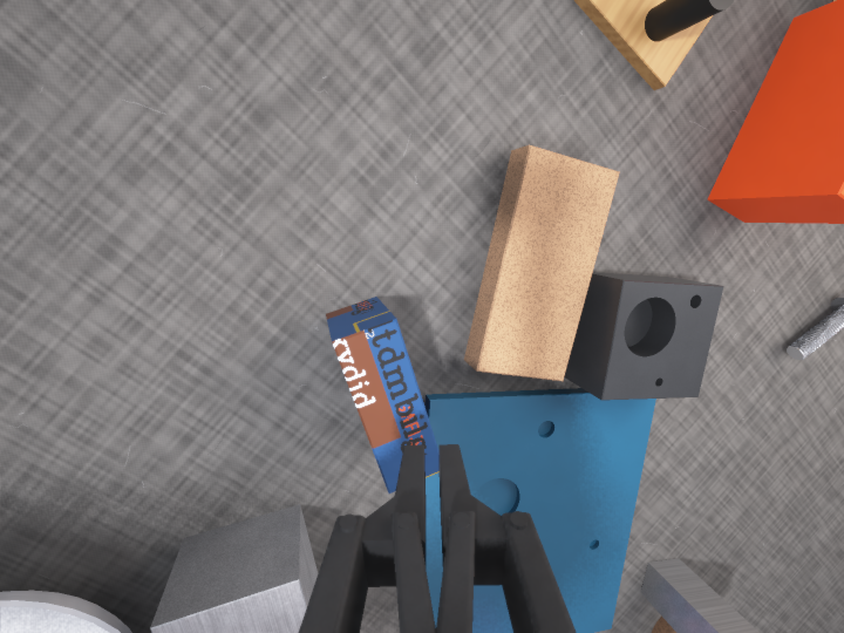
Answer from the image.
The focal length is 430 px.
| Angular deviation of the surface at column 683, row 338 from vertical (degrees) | 90 |
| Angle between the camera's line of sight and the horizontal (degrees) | 70 |
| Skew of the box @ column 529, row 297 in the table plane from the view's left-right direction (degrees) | 78 |
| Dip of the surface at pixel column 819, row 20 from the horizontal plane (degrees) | 90 |
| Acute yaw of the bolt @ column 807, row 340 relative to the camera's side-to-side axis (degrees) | 32 |
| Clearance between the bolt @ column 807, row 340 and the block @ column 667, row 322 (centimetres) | 10.5 |
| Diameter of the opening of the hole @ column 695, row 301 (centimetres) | 0.7 |
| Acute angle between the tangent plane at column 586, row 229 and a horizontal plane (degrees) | 0 |
